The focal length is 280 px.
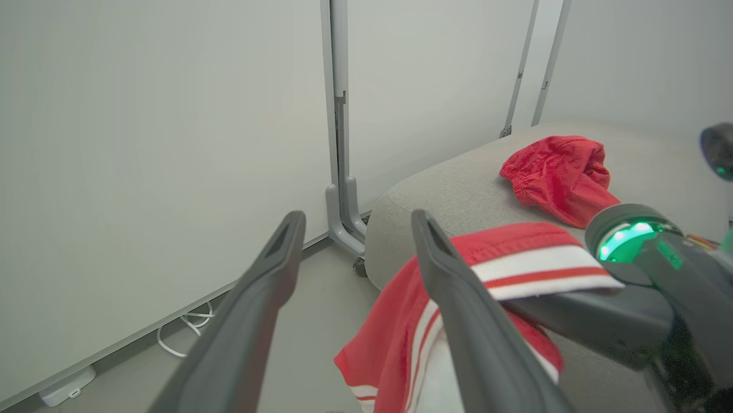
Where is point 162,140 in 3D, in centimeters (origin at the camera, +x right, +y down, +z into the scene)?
(-37.6, -10.6, 50.6)

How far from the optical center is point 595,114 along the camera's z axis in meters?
1.141

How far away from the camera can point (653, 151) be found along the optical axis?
742 millimetres

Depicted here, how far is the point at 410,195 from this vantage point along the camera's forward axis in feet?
1.880

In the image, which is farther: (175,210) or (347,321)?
(347,321)

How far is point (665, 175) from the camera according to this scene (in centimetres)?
59.9

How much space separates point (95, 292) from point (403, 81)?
914mm

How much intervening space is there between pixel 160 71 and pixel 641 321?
2.093 feet

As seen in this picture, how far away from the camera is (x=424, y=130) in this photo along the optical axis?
103.7cm

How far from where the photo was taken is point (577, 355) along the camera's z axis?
0.334 metres

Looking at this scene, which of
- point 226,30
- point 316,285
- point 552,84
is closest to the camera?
point 226,30

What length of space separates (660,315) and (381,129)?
0.852 metres

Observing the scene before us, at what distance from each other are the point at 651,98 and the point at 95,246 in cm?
167.5

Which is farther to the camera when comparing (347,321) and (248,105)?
(347,321)

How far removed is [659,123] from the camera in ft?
3.184

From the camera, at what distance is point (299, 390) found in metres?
0.567

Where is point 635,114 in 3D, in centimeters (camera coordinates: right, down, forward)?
(102.8, -31.9, 102.6)

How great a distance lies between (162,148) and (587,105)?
1.496 metres

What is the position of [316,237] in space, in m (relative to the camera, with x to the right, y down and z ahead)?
(-0.157, 0.125, 0.876)

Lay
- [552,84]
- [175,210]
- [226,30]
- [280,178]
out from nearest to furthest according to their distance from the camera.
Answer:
[226,30]
[175,210]
[280,178]
[552,84]

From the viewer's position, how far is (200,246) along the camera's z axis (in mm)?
626

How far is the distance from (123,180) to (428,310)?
0.599m

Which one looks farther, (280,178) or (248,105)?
(280,178)
